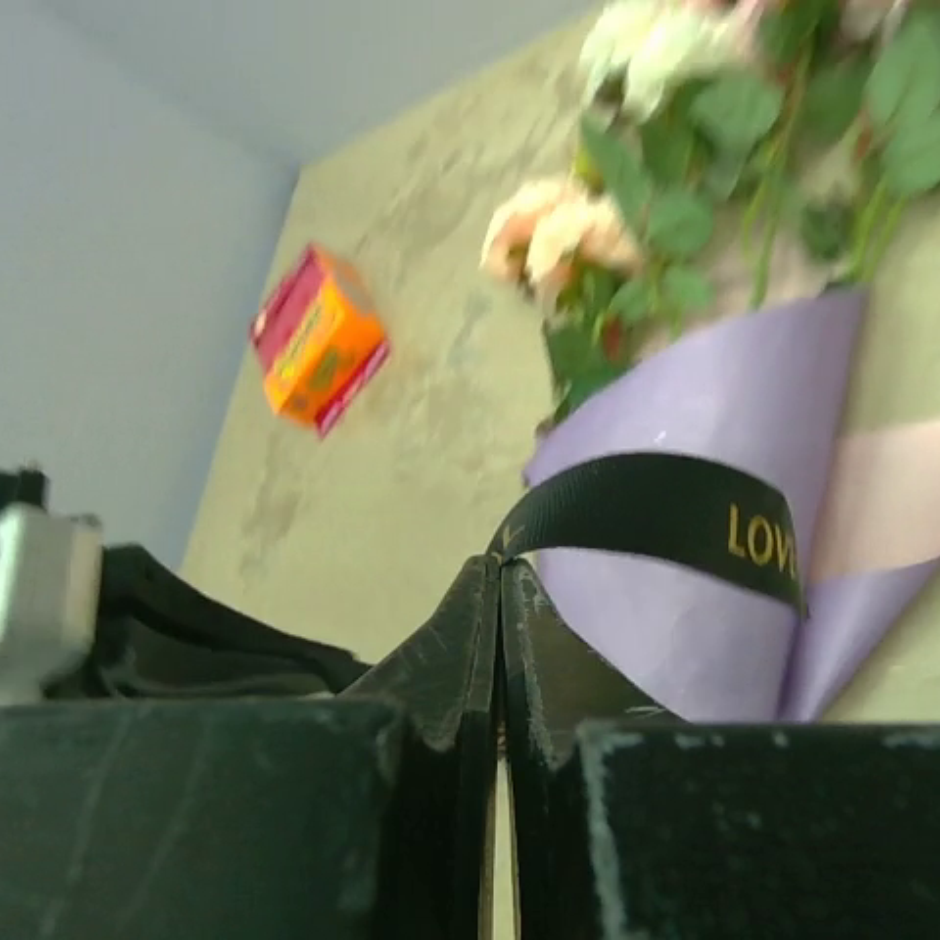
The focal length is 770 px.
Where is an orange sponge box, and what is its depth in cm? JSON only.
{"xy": [318, 333], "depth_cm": 61.9}
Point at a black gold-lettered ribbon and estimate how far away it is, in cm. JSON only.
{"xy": [700, 514], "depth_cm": 13.7}
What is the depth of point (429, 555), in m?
0.507
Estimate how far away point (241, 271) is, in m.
0.836
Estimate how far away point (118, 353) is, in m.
0.738
